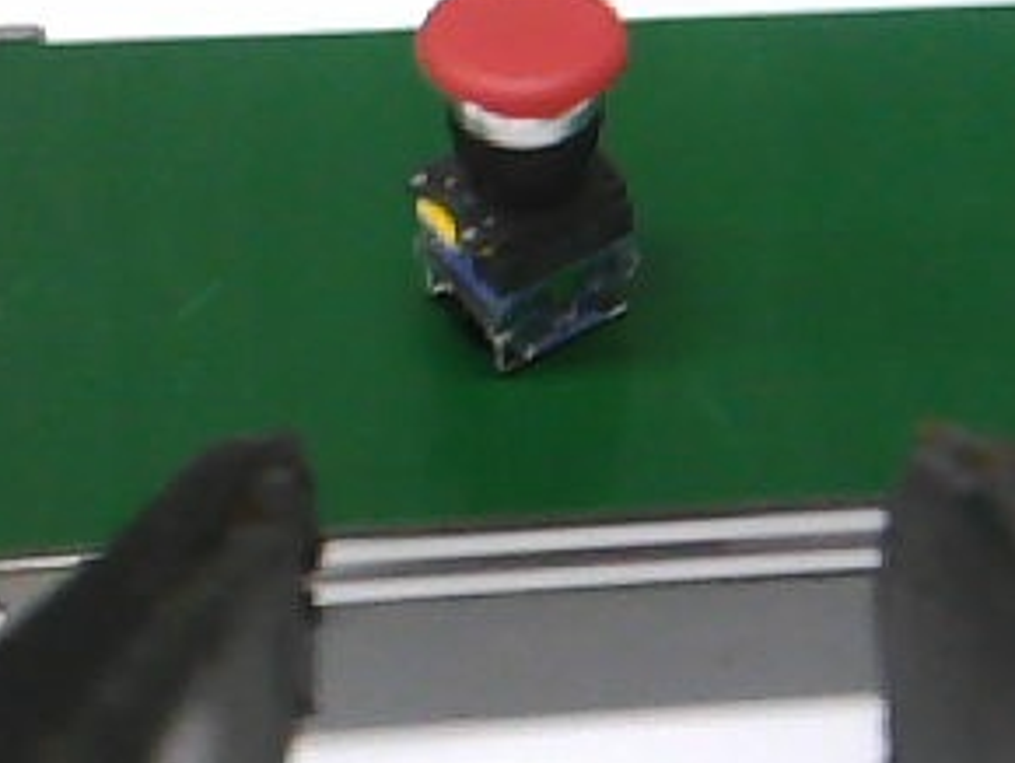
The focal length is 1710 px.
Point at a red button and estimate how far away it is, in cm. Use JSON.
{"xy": [523, 47], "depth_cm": 31.2}
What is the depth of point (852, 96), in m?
0.41
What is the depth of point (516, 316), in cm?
33.4
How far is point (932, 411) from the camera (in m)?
0.34
